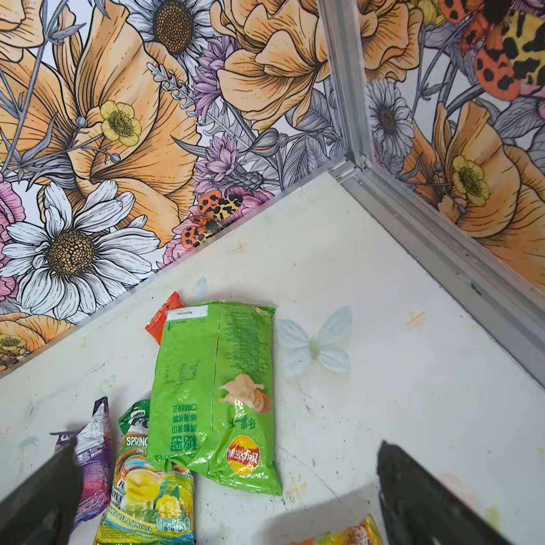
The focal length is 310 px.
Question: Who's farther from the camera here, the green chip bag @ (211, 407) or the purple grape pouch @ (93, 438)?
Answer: purple grape pouch

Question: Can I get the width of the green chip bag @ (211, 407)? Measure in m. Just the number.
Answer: 0.157

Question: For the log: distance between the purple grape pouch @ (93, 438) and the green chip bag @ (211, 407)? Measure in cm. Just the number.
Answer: 19.9

